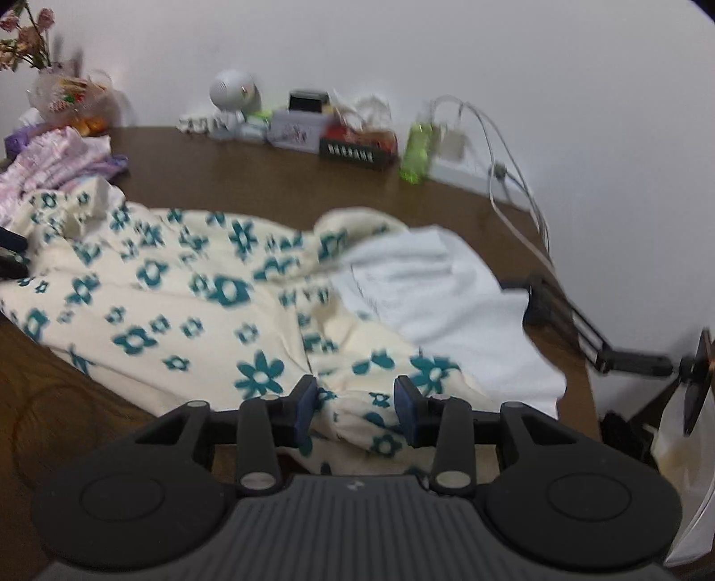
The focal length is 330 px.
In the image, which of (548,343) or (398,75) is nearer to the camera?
(548,343)

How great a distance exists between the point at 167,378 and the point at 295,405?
0.301 feet

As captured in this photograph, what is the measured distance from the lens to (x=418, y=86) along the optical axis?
1.351 ft

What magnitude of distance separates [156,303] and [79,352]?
2.73 inches

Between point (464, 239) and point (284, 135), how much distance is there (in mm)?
333

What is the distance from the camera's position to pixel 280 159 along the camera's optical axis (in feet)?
1.48

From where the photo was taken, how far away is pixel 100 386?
0.508ft

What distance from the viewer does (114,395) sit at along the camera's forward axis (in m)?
0.15

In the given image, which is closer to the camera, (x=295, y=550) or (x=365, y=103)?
(x=295, y=550)

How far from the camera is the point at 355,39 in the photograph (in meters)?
0.38

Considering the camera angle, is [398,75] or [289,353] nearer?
[289,353]

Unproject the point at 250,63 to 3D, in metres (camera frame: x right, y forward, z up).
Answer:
(-0.195, 0.435, 0.419)

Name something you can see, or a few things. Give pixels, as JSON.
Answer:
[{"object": "black stand", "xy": [581, 331]}]

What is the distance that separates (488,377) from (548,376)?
5.1 centimetres

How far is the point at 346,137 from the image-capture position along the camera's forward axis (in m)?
0.43

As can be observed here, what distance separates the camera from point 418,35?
0.36 metres

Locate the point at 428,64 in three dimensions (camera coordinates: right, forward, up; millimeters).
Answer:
(95, 385, 356)

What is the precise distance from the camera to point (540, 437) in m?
0.07
